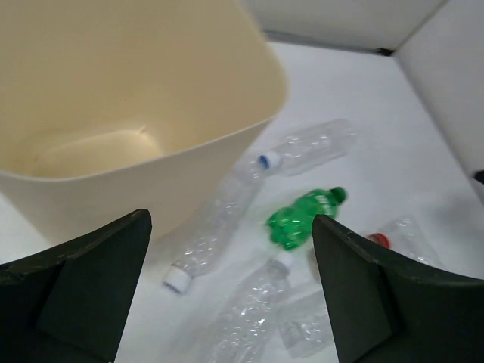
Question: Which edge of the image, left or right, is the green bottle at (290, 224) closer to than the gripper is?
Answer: right

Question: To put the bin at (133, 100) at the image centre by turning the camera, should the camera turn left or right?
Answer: left

